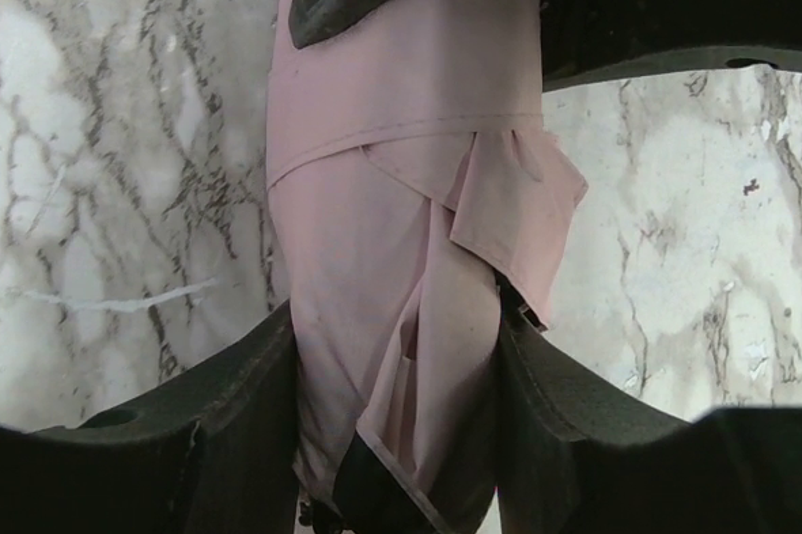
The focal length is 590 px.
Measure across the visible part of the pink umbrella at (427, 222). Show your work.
Real span ≈ 6.0 cm
Opposite edges: (272, 215), (567, 229)
Apparent span = √((567 - 272)² + (229 - 215)²) = 295 px
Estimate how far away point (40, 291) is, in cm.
13.0
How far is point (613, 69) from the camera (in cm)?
12.0
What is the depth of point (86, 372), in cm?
13.3
